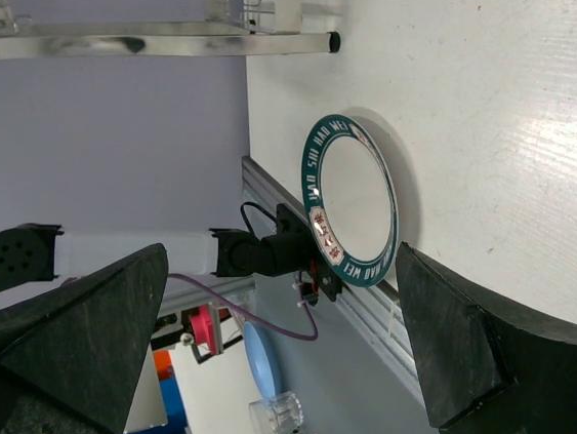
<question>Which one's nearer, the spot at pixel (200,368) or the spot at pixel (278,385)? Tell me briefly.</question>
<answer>Pretty sure it's the spot at pixel (278,385).</answer>
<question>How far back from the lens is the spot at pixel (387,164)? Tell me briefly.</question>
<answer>Maybe 41.0 centimeters.</answer>
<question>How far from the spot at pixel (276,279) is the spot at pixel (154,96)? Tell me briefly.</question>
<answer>They're about 41.5 centimeters apart.</answer>
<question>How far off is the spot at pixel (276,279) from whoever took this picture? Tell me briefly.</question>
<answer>81.3 centimeters from the camera.</answer>
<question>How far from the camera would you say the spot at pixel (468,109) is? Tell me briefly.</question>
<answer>That's 30.5 centimeters.</answer>
